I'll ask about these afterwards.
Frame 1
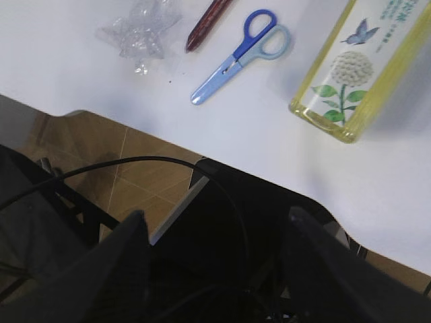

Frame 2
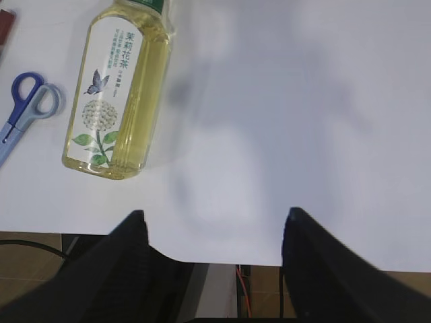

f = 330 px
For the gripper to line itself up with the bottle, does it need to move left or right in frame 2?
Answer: Left.
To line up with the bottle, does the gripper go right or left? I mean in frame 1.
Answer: Right.
